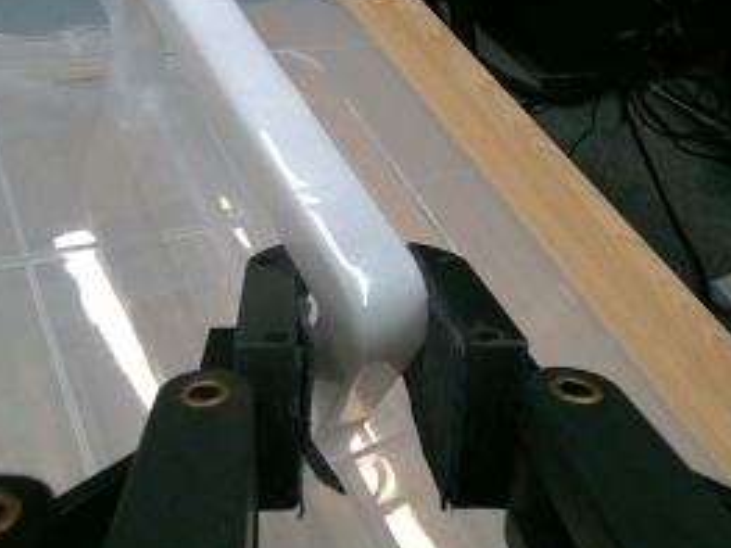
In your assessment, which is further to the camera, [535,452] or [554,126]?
[554,126]

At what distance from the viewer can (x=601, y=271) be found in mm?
435

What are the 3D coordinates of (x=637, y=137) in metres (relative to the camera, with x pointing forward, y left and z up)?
(1.627, -0.698, 0.354)

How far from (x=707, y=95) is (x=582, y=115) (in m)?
0.456

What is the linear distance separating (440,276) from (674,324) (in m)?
0.379

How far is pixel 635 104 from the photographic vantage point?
1709 millimetres

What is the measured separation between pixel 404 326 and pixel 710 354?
1.289 ft

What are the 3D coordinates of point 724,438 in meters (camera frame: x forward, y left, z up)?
(0.384, -0.211, -0.097)

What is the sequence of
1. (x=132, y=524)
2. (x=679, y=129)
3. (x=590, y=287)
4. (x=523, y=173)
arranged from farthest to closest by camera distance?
(x=679, y=129) > (x=523, y=173) > (x=590, y=287) > (x=132, y=524)

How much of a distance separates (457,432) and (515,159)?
0.420 metres

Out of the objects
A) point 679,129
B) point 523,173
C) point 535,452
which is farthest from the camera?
point 679,129

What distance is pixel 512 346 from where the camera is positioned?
78 millimetres

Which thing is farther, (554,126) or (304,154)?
(554,126)

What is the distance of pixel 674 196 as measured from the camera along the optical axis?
154.0cm

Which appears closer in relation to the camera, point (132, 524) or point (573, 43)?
point (132, 524)

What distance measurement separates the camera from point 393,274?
0.306 ft

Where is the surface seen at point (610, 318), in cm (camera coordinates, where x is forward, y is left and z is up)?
(41.3, -15.8, -2.8)

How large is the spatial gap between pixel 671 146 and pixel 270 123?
1767 mm

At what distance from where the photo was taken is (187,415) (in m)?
0.066

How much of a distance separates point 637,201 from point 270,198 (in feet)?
5.075

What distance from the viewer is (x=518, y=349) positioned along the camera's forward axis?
7.8 centimetres

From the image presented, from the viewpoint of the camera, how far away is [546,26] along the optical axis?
155.4 cm

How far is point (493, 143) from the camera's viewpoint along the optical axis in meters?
0.480
